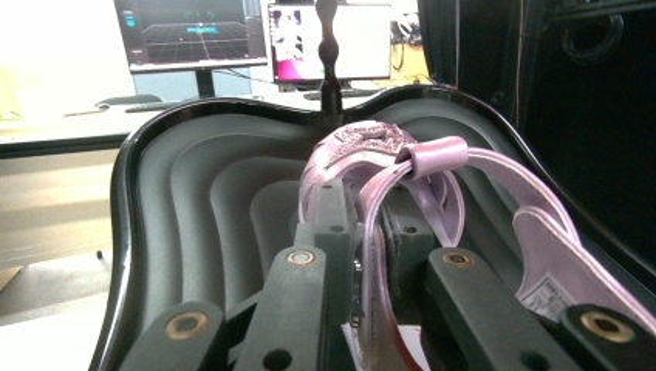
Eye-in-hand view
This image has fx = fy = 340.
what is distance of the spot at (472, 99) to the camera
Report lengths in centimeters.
27.8 centimeters
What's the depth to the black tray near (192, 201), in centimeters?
19.1 centimeters
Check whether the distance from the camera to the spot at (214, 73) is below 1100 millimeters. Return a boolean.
false
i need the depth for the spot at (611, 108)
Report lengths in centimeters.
119.4 centimeters
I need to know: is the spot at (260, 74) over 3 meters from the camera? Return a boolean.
false
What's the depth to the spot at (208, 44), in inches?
54.2 inches
